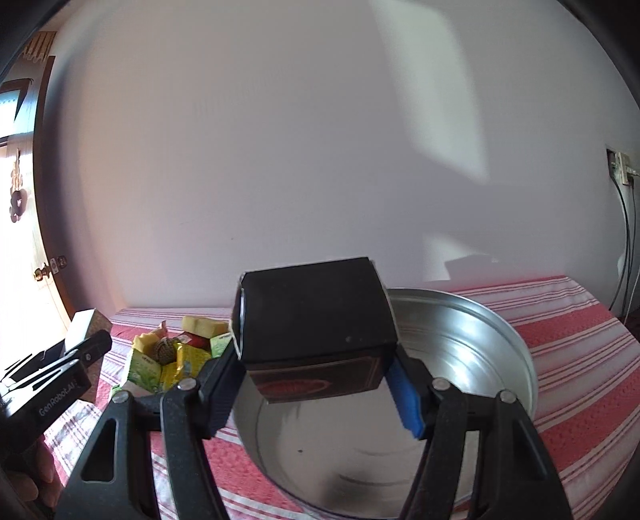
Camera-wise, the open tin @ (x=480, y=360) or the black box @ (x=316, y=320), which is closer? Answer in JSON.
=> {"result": "black box"}
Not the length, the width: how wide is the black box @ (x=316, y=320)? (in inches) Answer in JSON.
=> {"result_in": 2.5}
